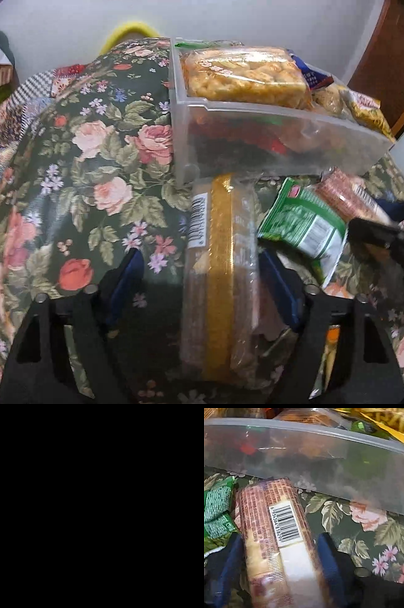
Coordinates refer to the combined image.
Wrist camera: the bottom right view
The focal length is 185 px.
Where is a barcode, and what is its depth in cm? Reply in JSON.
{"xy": [281, 542], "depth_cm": 10.0}
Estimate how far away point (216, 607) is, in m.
0.061
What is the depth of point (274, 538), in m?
0.102
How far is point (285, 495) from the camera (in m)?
0.125
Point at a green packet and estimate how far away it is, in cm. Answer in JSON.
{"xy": [207, 516], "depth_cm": 12.2}
